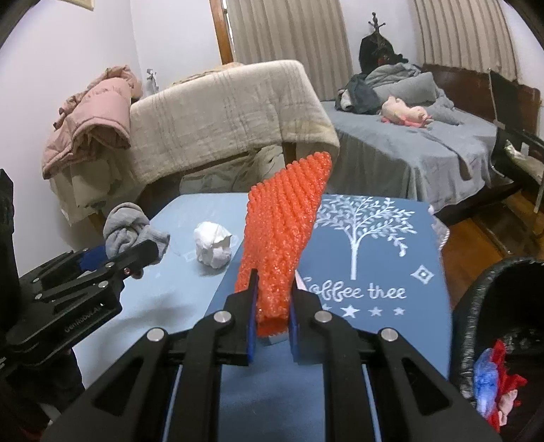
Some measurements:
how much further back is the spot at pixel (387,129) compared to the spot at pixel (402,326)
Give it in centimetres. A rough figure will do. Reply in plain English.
The distance from the camera to the spot at pixel (387,129) minus the distance to the spot at pixel (402,326) comes out to 69cm.
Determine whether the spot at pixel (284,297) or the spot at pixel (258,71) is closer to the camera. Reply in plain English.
Of the spot at pixel (284,297) and the spot at pixel (258,71), the camera is closer to the spot at pixel (284,297).
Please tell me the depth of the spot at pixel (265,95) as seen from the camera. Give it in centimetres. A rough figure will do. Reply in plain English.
As far as I can tell, the spot at pixel (265,95) is 58cm from the camera.
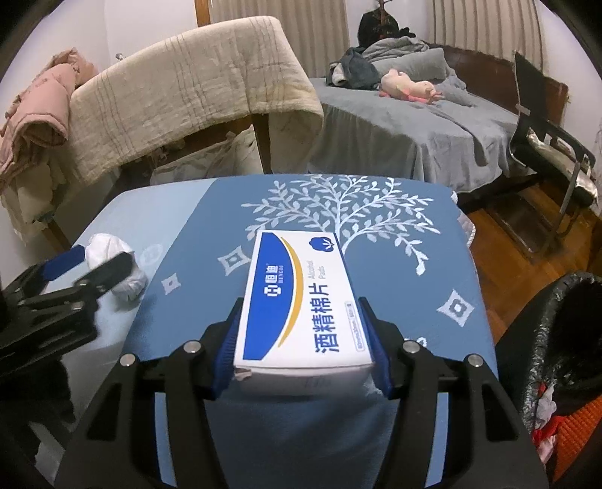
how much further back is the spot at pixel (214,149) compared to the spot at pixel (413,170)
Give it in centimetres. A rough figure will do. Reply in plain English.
The distance from the camera to the spot at pixel (214,149) minus the distance to the spot at pixel (413,170) comes out to 115cm.
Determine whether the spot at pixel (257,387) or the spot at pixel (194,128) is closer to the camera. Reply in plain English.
Of the spot at pixel (257,387) and the spot at pixel (194,128), the camera is closer to the spot at pixel (257,387).
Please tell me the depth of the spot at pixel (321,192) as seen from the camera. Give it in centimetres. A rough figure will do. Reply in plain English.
As far as I can tell, the spot at pixel (321,192) is 26cm from the camera.
